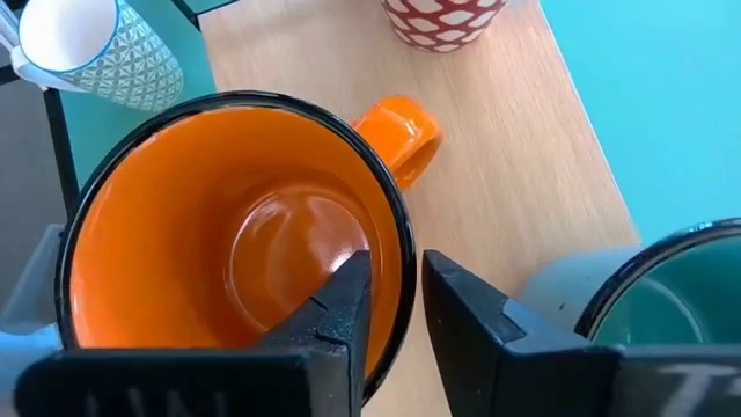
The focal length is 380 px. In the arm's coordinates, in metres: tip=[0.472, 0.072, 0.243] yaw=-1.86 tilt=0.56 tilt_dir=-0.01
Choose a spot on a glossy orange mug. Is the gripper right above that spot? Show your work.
Glossy orange mug: pixel (232, 232)
Where the gripper would land: (403, 271)
Error right in the image ≈ -0.079 m
Error up in the image ≈ 0.017 m
Image right, in the arm's axes = (cos(yaw), sin(yaw)) = (cos(-1.86), sin(-1.86)) = (-0.285, -0.958)
Image up, in the arm's axes = (-sin(yaw), cos(yaw)) = (0.958, -0.285)
Move = error right × image right + error up × image up = -0.079 × (-0.285, -0.958) + 0.017 × (0.958, -0.285) = (0.039, 0.071) m
New position = tip + move = (0.472, 0.072) + (0.039, 0.071) = (0.511, 0.143) m
Distance to move = √(0.039² + 0.071²) = 0.081 m
Lined up (within 0.02 m)? 0.081 ≥ 0.02, so no
